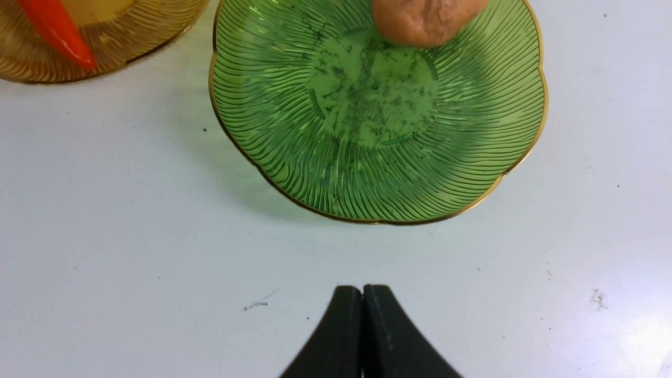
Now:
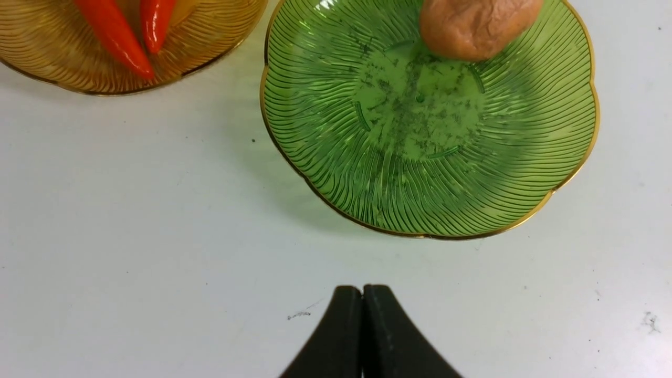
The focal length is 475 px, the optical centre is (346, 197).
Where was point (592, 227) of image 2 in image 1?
[543, 209]
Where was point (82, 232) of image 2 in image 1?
[24, 229]
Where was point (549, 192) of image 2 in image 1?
[499, 176]
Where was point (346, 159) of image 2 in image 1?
[301, 147]
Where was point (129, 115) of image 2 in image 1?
[72, 105]
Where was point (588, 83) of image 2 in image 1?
[537, 68]
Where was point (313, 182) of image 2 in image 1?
[266, 171]
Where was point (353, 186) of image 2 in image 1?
[308, 174]
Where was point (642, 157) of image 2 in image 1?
[589, 140]
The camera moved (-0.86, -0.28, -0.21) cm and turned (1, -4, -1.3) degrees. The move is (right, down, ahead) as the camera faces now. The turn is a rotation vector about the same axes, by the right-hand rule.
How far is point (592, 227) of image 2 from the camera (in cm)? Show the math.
In image 1: (543, 209)
Lens distortion: small
Without the rotation = (543, 209) rotated by (-1, 4, 1.3) degrees = (583, 223)
Disparity in x = 583 - 592 = -9 px, too small to triangulate
Depth by eye ~ 36.6 cm
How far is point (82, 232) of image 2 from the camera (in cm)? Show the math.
In image 1: (24, 229)
Lens distortion: small
Without the rotation = (24, 229) rotated by (-1, 4, 1.3) degrees = (69, 229)
Disparity in x = 69 - 82 = -13 px
Pixels from centre = 69 - 346 = -277 px
Depth = (focal length * move right - pixels from centre * move ahead) / disparity = (475 * (-0.86) - (-277) * (-0.21)) / (-13) = (-408.5 - 58.17) / (-13) = -466.67 / (-13) = 35.9 cm
